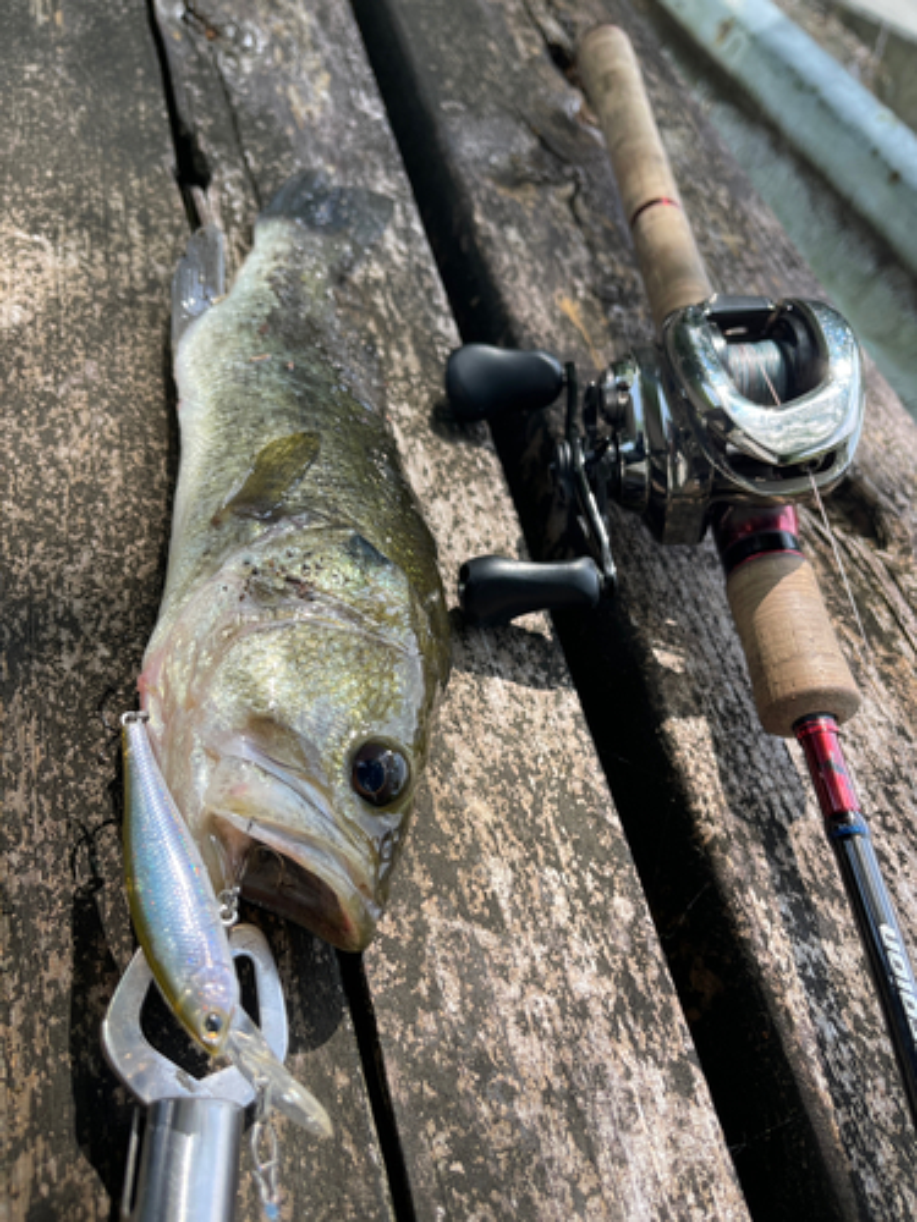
Judging by the image, how wide do you think the fishing lure is? Tell me briefly. Answer: 1.7 cm
Out of the baitcasting reel and the fishing lure, which has the greater longest dimension? Tell me briefly. Answer: It's the baitcasting reel.
What distance separates the fishing lure from the camera? Tell me briefly. Answer: Around 20.3 cm.
